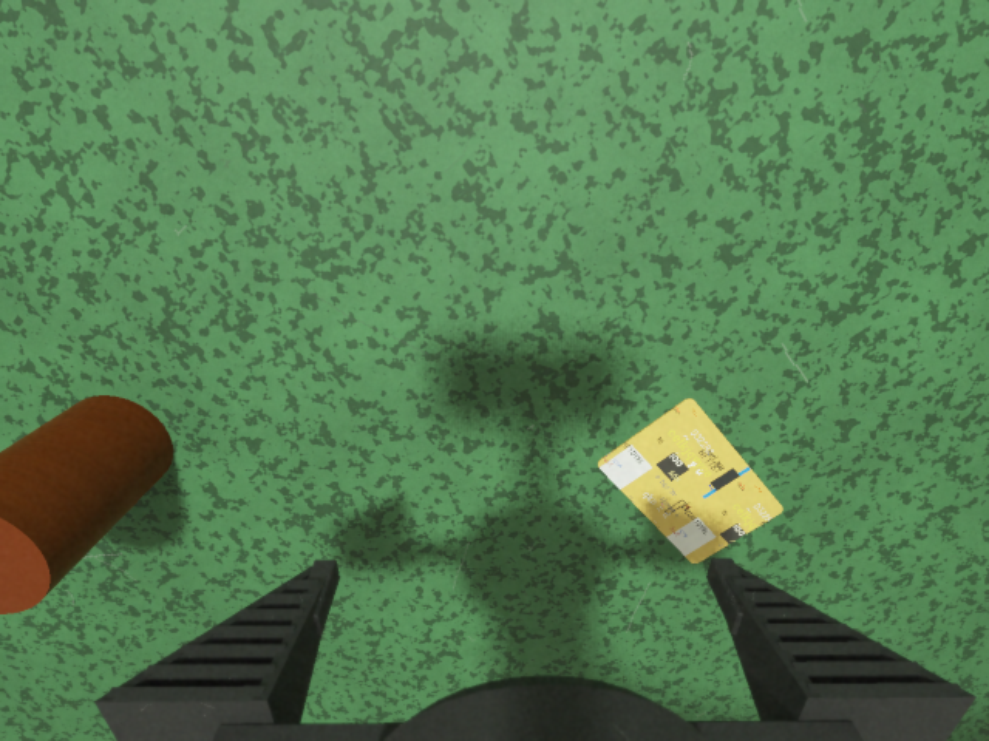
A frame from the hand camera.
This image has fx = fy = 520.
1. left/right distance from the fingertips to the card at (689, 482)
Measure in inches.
Right: 3.4 in
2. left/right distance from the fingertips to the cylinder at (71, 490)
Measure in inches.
Left: 6.4 in
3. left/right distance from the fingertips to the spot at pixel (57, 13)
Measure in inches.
Left: 6.1 in
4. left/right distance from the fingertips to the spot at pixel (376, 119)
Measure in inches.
Left: 2.0 in
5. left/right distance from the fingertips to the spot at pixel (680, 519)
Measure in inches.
Right: 3.4 in
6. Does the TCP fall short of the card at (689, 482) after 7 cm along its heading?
Yes
